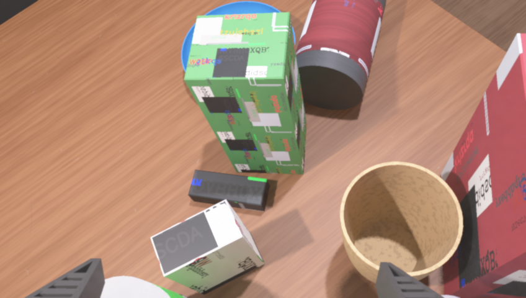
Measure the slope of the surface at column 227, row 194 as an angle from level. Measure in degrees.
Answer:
About 0 degrees.
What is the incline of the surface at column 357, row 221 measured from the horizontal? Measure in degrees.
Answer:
About 81 degrees.
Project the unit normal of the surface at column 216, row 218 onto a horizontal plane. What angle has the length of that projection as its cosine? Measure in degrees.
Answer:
About 90 degrees.
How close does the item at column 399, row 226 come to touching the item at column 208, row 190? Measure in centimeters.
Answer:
About 7.0 centimeters.
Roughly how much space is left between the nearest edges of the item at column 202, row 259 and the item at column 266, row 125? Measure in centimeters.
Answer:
About 5.2 centimeters.
